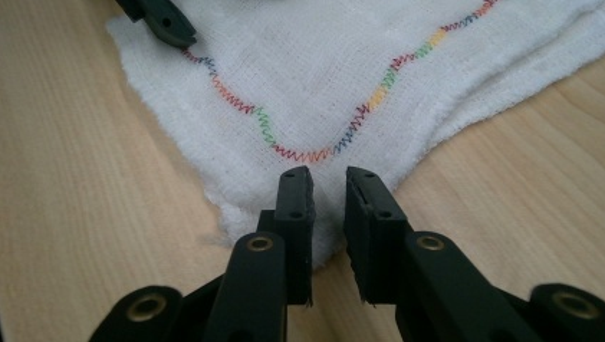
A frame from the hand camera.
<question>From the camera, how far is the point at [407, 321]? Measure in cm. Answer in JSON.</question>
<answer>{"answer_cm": 6.7}</answer>
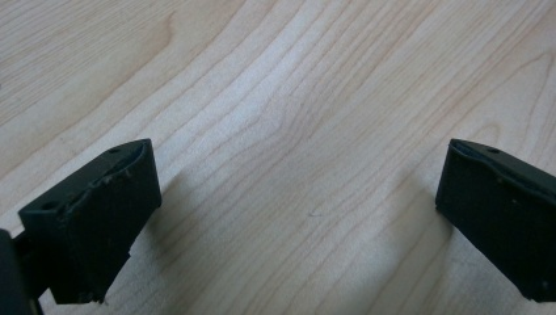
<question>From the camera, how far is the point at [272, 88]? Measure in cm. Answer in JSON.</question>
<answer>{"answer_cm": 11.3}</answer>
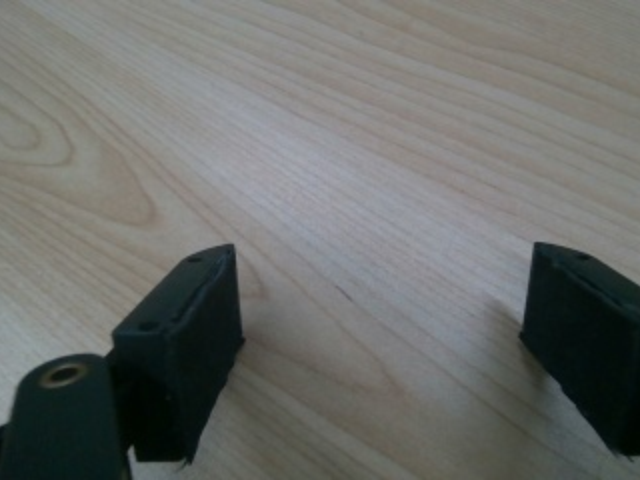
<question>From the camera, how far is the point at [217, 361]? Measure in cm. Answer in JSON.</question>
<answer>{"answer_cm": 8.0}</answer>
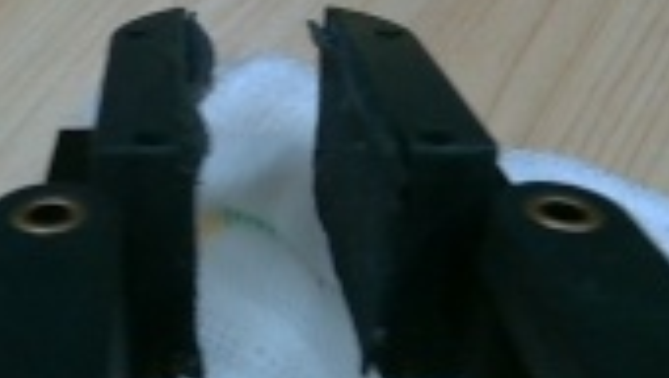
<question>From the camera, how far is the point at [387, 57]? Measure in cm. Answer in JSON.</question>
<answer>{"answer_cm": 10.2}</answer>
